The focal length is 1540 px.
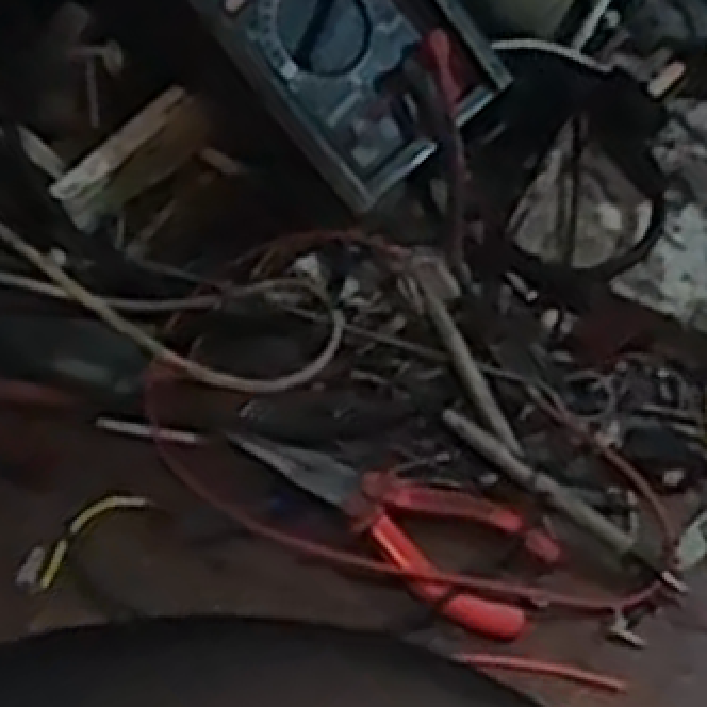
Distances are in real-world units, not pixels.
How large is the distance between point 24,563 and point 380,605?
0.488 feet

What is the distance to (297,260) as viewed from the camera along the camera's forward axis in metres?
0.709

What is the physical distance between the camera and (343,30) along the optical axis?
68.6 cm

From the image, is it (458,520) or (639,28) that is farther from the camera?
(639,28)

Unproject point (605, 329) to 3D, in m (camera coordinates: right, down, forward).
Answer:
(0.111, -0.010, 0.699)

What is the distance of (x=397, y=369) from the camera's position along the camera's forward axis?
687 mm

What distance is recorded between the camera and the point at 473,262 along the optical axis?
716 mm

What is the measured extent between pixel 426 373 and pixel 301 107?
0.419 ft

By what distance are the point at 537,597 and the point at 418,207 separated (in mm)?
189

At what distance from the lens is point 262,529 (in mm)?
633

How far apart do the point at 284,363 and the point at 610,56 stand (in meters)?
0.232

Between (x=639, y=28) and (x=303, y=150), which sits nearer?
(x=303, y=150)

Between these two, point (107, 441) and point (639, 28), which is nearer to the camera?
point (107, 441)

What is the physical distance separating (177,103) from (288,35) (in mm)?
63

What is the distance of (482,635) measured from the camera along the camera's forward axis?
0.632 meters

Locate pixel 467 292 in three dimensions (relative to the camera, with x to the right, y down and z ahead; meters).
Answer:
(0.050, -0.026, 0.691)

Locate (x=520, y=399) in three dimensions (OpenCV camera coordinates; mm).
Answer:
(72, 20, 682)

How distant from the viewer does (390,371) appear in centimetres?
68.6

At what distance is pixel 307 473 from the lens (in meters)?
0.642

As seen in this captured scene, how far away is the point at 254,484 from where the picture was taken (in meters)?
0.639

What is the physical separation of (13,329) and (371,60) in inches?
7.70
